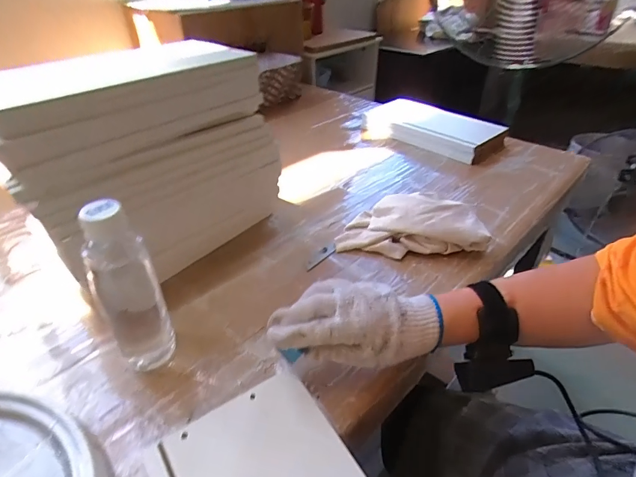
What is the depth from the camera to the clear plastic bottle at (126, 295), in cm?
37.1
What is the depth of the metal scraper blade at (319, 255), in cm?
57.1
